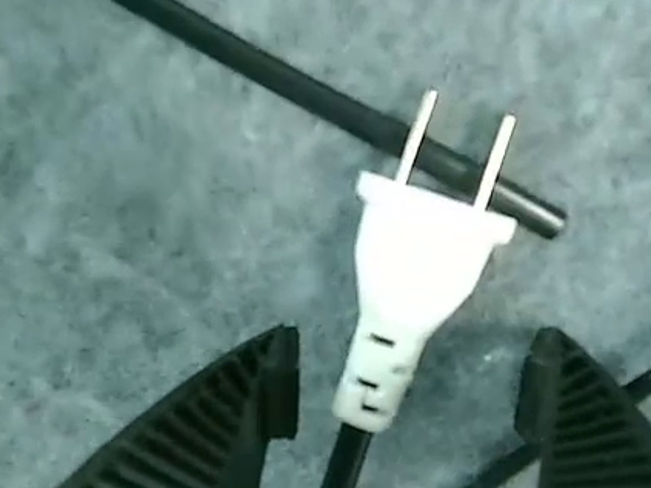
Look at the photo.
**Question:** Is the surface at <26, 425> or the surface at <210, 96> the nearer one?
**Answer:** surface at <210, 96>

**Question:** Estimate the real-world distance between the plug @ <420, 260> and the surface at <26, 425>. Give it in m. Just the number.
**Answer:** 0.109

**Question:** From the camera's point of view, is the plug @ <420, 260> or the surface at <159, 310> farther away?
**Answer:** surface at <159, 310>

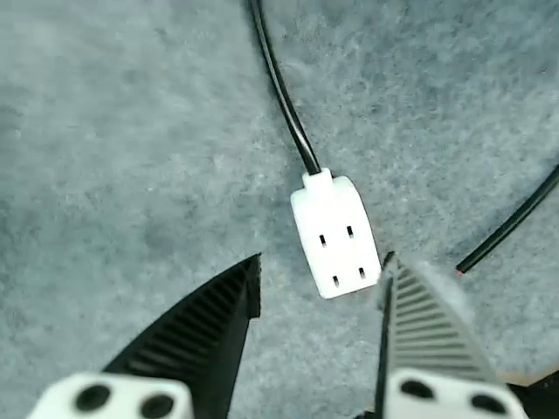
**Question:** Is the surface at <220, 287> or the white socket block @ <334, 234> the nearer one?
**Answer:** surface at <220, 287>

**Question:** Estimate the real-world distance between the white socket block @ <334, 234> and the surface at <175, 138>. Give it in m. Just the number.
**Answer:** 0.077

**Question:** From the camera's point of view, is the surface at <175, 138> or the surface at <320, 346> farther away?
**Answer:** surface at <320, 346>

